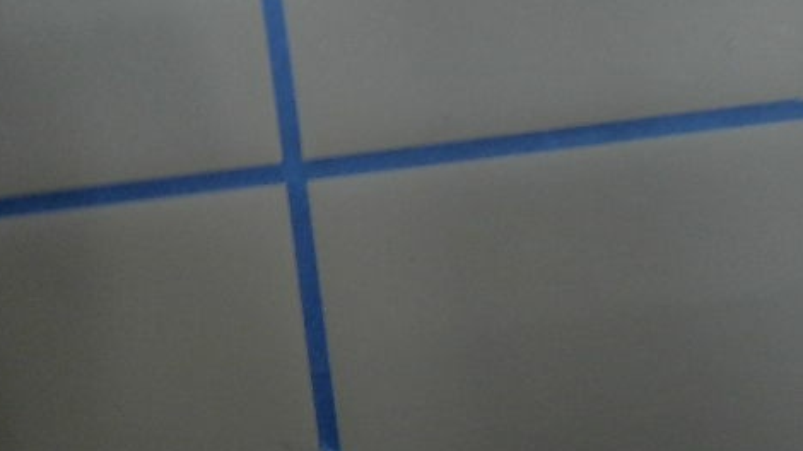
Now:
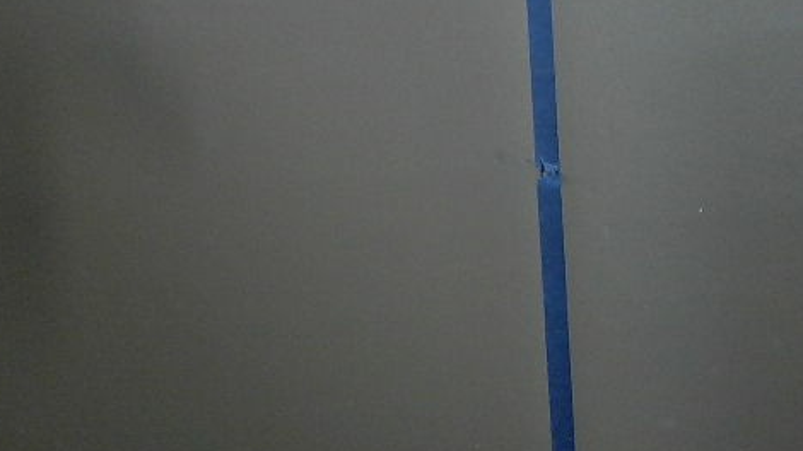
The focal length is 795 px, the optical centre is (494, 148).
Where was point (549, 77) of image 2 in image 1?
[325, 374]
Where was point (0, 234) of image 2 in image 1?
out of view
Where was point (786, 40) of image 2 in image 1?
[531, 329]
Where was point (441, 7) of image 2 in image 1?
[229, 318]
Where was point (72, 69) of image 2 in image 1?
out of view
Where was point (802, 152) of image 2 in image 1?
[555, 429]
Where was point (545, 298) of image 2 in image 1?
out of view
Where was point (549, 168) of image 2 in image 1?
out of view
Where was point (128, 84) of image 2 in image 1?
out of view
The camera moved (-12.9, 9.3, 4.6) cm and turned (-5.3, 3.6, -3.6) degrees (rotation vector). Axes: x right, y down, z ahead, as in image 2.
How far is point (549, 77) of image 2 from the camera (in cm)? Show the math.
In image 1: (325, 374)
Lens distortion: small
Without the rotation = (325, 374) rotated by (5.3, -3.6, 3.6) degrees = (265, 287)
Parallax in x = 265 - 549 = -284 px
Pixels from centre = 265 - 494 = -229 px
Depth = (focal length · move right - pixels from centre · move ahead) / parallax = (795 · (-12.9) - (-229) · 4.6) / (-284) = (-10255.5 - (-1053.4)) / (-284) = -9202.1 / (-284) = 32.4 cm
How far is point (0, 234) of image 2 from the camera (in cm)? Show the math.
In image 1: out of view, so can't triangulate
Estimated depth ≈ 32.5 cm
